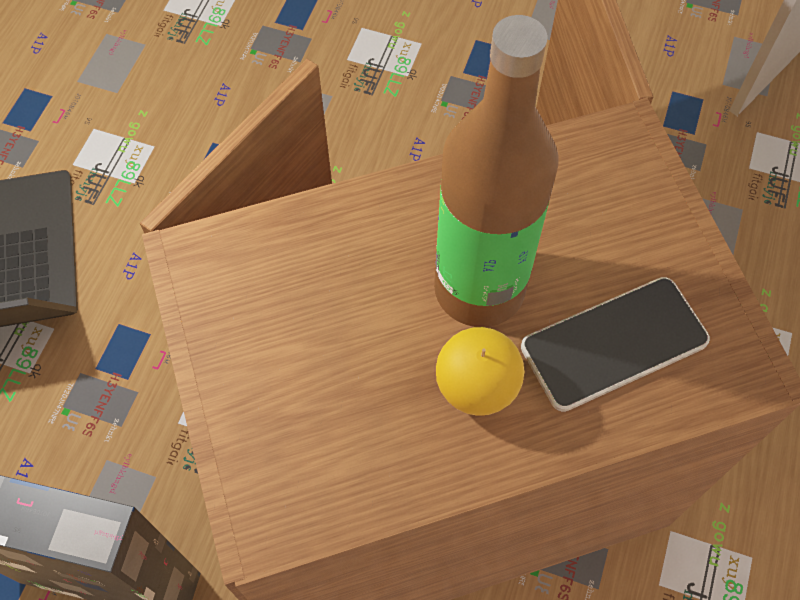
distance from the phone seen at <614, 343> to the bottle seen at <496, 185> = 22.2 cm
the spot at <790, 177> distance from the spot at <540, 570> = 66.0 cm
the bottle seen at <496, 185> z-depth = 60.5 cm
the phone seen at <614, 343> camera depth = 76.6 cm
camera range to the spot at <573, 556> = 109.9 cm
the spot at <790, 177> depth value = 134.3 cm
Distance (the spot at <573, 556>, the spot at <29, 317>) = 71.7 cm
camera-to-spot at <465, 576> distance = 97.9 cm
